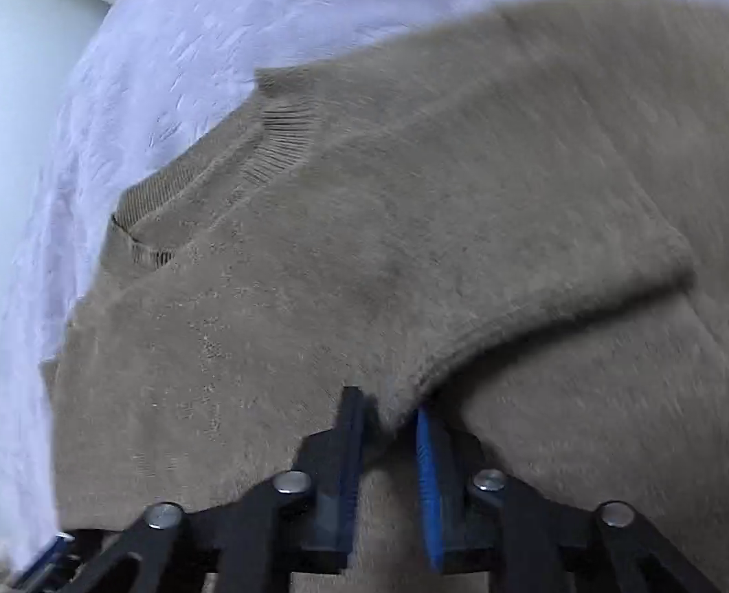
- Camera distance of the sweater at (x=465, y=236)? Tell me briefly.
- Looks like 12.2 cm.
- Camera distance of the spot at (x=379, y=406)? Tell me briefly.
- Looks like 12.2 cm.
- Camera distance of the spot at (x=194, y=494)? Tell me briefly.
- Looks like 16.2 cm.
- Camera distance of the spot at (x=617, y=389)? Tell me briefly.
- Looks like 9.4 cm.
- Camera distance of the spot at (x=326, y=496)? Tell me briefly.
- Looks like 7.9 cm.
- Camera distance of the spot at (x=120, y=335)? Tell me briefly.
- Looks like 21.2 cm.
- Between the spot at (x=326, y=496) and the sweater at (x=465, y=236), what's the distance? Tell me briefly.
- Close to 8.2 cm.
